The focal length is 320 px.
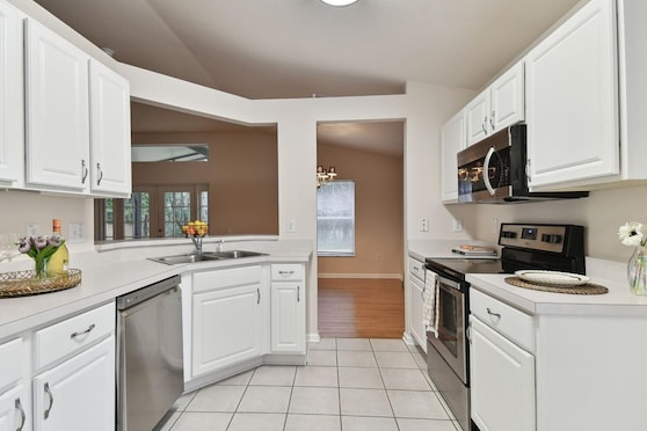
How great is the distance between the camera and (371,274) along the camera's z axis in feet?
22.3

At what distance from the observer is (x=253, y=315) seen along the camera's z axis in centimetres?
252

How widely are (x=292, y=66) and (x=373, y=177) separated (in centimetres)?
395

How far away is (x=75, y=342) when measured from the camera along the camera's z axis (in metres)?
1.20

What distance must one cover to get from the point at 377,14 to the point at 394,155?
184 inches

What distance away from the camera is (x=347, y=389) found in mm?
2322

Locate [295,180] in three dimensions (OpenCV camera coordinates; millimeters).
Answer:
(-291, -353, 3231)

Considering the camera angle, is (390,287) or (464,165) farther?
(390,287)

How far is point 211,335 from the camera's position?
7.41 ft

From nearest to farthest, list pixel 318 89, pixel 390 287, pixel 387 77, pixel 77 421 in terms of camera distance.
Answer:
pixel 77 421
pixel 387 77
pixel 318 89
pixel 390 287

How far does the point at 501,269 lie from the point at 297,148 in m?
2.05

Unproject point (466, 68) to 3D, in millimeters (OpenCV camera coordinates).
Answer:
(1197, -1233, 2809)

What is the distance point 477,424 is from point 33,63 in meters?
2.77

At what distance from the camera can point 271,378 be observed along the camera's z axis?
96.4 inches

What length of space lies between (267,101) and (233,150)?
3.20m

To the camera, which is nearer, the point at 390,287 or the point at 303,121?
the point at 303,121

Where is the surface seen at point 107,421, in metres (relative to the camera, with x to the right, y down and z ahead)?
(-0.96, 0.91, 1.37)

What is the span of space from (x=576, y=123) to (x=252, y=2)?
6.74 ft

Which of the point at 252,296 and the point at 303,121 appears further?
the point at 303,121

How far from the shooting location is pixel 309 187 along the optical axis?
3.23 metres

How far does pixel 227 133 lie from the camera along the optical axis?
616 cm

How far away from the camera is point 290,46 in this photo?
9.16 feet

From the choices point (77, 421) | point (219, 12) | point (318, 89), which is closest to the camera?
point (77, 421)
